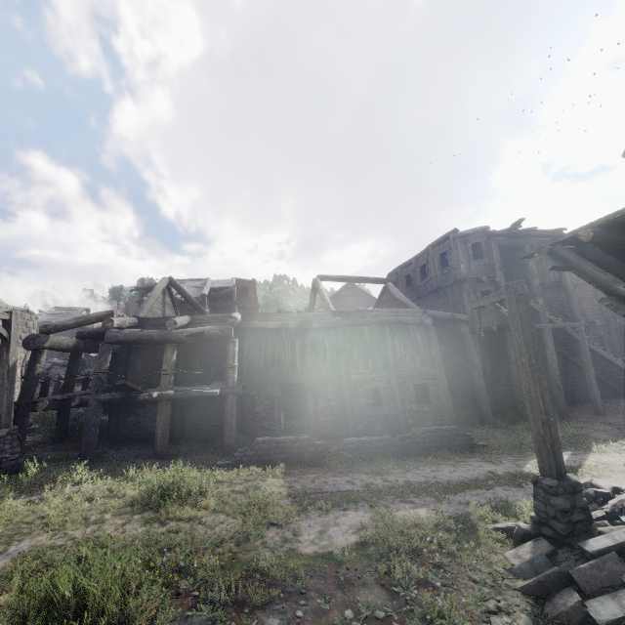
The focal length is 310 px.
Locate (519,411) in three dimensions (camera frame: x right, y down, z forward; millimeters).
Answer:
(10730, 5149, 16234)

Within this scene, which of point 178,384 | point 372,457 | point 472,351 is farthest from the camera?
point 472,351

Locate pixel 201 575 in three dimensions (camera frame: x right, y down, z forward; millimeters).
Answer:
(-1688, 4007, 4758)

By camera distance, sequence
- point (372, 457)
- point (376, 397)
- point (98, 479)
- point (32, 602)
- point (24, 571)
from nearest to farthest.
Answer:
1. point (32, 602)
2. point (24, 571)
3. point (98, 479)
4. point (372, 457)
5. point (376, 397)

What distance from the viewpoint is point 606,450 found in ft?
35.6

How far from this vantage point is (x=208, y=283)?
1187 inches

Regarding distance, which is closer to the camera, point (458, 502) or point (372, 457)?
point (458, 502)

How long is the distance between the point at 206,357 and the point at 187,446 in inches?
145

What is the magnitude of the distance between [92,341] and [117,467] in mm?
7067

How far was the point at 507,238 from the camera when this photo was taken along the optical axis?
59.2ft

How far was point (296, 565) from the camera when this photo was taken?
16.5 feet

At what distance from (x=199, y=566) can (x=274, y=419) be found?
8.92 meters

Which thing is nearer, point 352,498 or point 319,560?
point 319,560

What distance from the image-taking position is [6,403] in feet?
31.0

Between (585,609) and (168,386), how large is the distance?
11.5 meters

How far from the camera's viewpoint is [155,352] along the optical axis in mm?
13633

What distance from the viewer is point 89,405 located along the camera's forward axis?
35.3ft

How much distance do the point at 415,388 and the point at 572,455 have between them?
7.70 metres

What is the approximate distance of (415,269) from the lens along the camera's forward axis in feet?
72.0

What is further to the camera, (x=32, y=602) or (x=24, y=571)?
(x=24, y=571)

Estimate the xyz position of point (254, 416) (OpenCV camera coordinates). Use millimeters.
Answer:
(-2544, 4553, 13680)

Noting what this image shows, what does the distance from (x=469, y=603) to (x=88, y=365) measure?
105 feet

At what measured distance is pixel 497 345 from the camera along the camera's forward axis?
19141 mm
